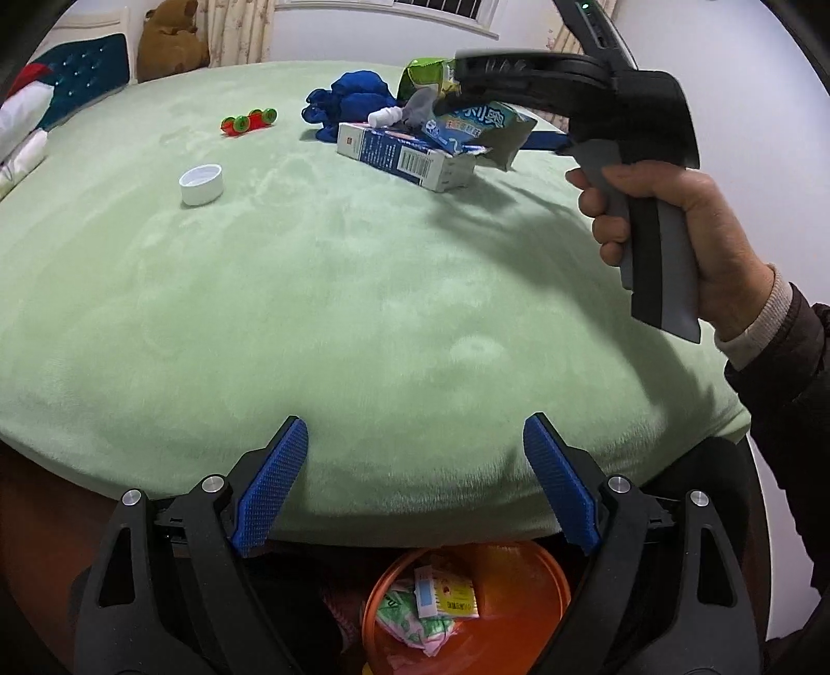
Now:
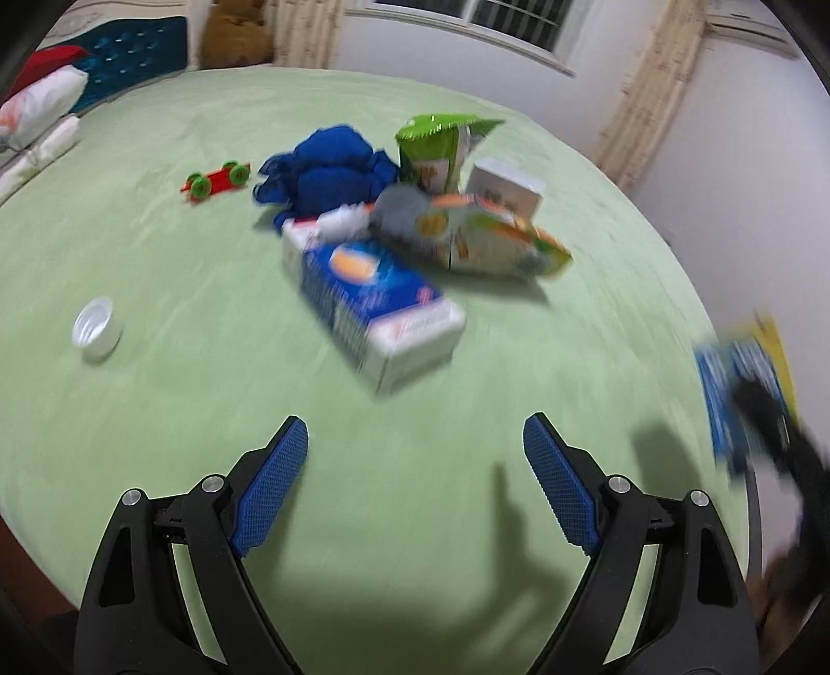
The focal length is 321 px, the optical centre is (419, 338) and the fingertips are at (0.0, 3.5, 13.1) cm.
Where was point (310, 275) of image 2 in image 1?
[371, 144]
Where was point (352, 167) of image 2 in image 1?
[378, 92]
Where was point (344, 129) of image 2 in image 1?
[365, 71]
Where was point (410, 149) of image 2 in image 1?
[418, 77]
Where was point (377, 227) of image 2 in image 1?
[404, 122]
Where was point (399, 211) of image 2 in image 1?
[421, 107]
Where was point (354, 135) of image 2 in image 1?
[374, 74]
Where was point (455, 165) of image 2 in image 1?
[445, 87]
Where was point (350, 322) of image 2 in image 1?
[412, 156]
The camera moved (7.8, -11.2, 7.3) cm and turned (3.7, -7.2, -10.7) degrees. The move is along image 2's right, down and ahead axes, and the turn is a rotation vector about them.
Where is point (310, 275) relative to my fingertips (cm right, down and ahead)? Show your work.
In image 1: (371, 144)
Lens distortion: significant, but it mostly cancels in the depth
Without the rotation = (371, 144) rotated by (-3.7, 7.2, 10.7) degrees = (446, 170)
Disparity in x = 446 - 310 = 136 px
Pixels from centre = 446 - 419 = 27 px
Depth = (focal length × move right - pixels from centre × move ahead) / disparity = (321 × 7.8 - 27 × 7.3) / 136 = (2503.8 - 197.1) / 136 = 2306.7 / 136 = 17.0 cm
Right of the camera ≈ -6.0 cm
Down from the camera ≈ -3.5 cm
Offset = (right, down, depth) - fingertips = (-6.0, -3.5, 17.0) - (0.0, 3.5, 13.1) = (-6.0, -7.0, 3.9) cm
Between the fingers? no
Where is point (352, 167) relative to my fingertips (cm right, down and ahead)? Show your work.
In image 1: (378, 92)
Lens distortion: too large to triangulate
Depth by eye ≈ 18.3 cm
Right of the camera ≈ -4.3 cm
Down from the camera ≈ -11.0 cm
Offset = (right, down, depth) - fingertips = (-4.3, -11.0, 18.3) - (0.0, 3.5, 13.1) = (-4.3, -14.5, 5.2) cm
Between the fingers? no
